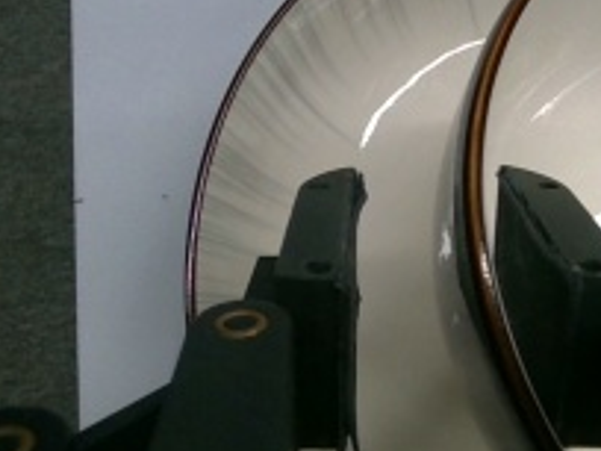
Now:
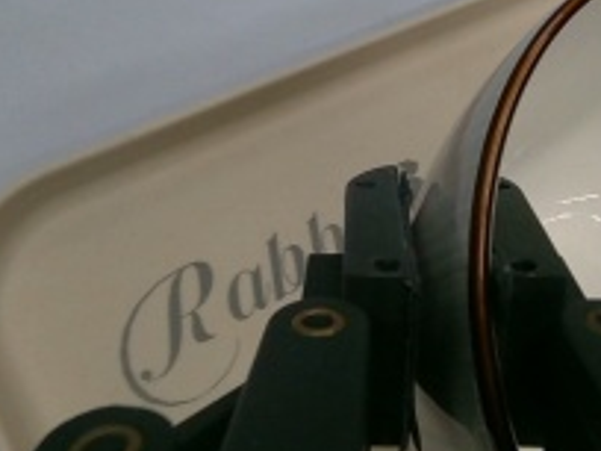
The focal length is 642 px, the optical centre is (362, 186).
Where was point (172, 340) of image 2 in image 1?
out of view
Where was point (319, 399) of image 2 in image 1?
on the gripper
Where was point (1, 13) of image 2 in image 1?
out of view
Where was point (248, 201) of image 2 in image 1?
out of view
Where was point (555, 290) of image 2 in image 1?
on the gripper
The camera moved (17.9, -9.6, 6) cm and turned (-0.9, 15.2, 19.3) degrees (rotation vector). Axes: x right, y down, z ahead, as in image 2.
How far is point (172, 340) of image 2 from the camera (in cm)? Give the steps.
Match in image 1: out of view, so can't triangulate
Estimated depth ≈ 16.3 cm
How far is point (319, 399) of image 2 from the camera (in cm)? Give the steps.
Match in image 1: it moves with the camera, so can't triangulate
Estimated depth ≈ 5.9 cm
